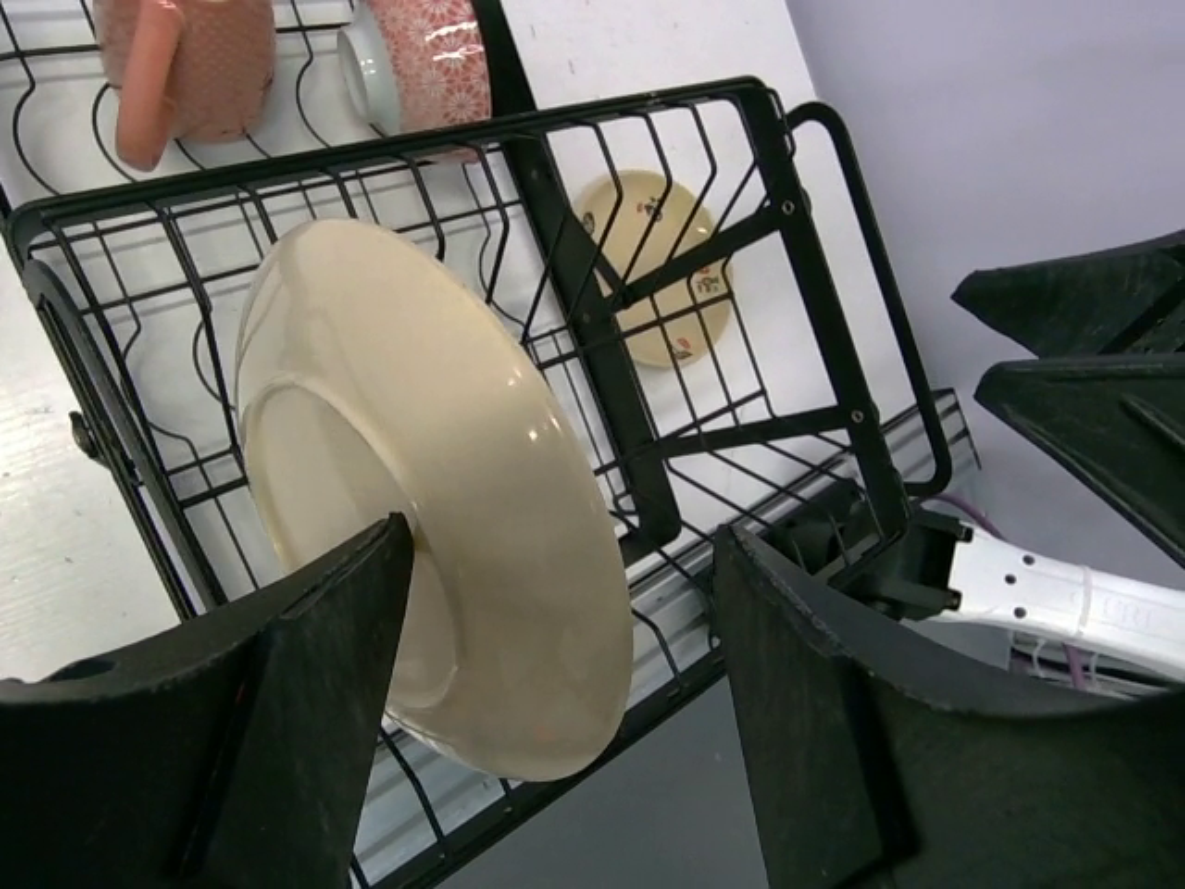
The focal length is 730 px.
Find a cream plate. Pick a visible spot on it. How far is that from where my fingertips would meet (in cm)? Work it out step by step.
Where the fingertips would meet: at (561, 535), depth ≈ 14.9 cm
Cream plate: at (389, 397), depth ≈ 13.2 cm
Forward = object depth − fingertip depth = 13.2 − 14.9 = -1.7 cm
Right of the fingertips ≈ -3.1 cm
Down from the fingertips ≈ -2.7 cm
Distance = √(forward² + right² + down²) = √((-1.7)² + (-3.1)² + (-2.7)²) = 4.4 cm
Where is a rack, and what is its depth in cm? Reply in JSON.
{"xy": [767, 436], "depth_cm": 37.0}
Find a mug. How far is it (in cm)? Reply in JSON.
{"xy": [191, 63], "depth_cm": 32.6}
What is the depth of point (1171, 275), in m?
0.255
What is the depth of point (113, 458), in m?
0.176
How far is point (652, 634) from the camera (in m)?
0.542
